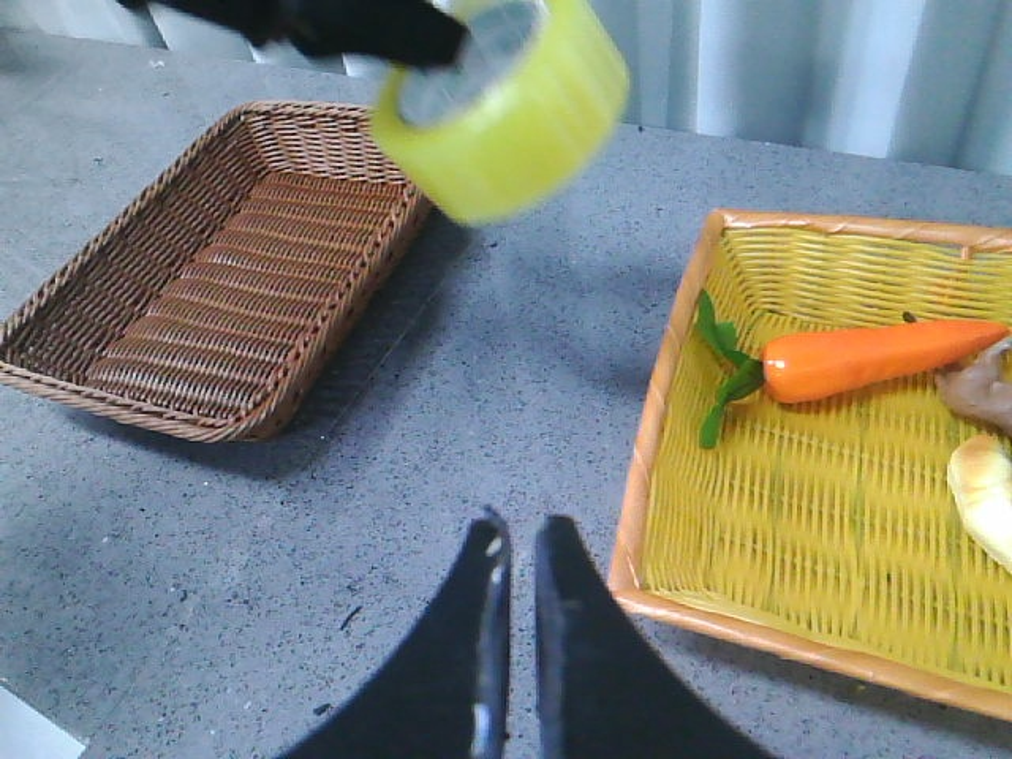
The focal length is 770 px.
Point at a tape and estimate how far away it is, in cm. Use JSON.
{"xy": [490, 133], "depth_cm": 28.2}
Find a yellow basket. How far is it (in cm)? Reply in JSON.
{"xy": [807, 541], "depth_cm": 41.2}
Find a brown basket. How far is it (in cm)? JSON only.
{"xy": [195, 320], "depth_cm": 60.3}
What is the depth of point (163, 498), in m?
0.510
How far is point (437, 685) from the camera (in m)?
0.073
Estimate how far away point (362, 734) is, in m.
0.065
